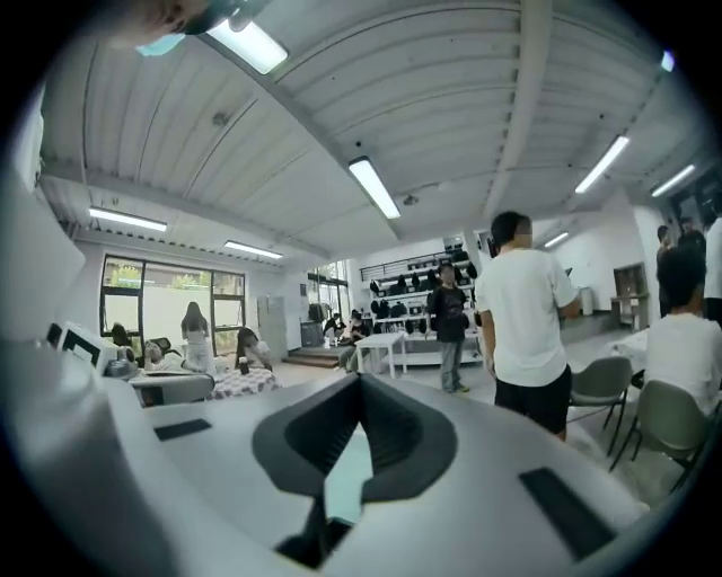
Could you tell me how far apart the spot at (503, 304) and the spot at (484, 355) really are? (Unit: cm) 278 centimetres
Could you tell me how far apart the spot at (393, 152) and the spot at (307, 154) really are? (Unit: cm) 94 centimetres
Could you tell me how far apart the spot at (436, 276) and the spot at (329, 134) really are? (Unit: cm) 263 centimetres
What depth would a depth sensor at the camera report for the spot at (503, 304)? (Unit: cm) 68 centimetres
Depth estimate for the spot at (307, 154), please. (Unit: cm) 150 centimetres
